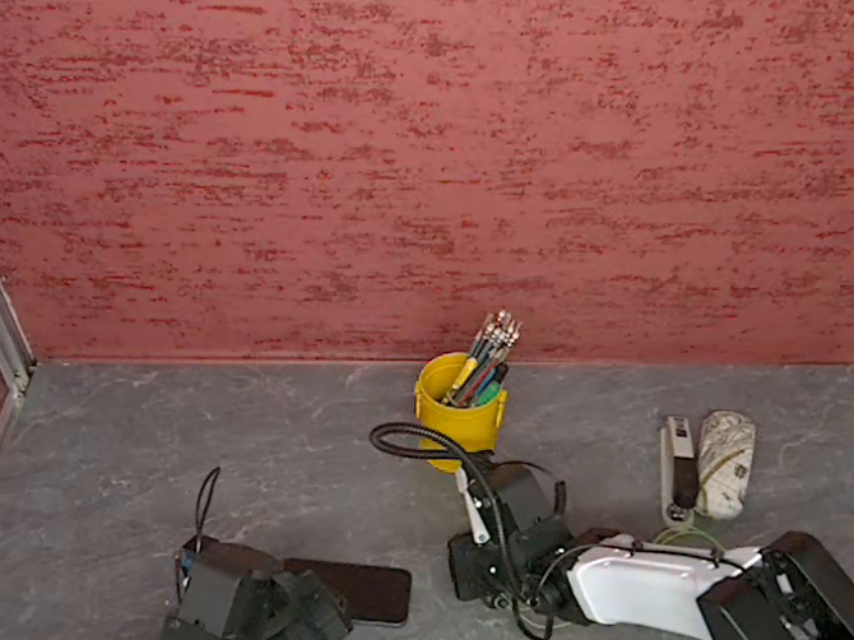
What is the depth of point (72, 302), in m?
1.20
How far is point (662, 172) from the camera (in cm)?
103.8
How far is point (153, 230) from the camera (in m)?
1.10
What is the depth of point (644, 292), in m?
1.17
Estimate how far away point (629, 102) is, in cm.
97.4
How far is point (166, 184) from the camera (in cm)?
105.3
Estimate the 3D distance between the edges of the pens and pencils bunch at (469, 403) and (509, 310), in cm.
11.5
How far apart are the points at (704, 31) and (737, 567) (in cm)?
58.4
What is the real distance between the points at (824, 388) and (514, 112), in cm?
57.2
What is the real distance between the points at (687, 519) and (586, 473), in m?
0.13
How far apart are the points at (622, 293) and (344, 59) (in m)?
0.46
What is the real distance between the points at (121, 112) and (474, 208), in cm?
39.9
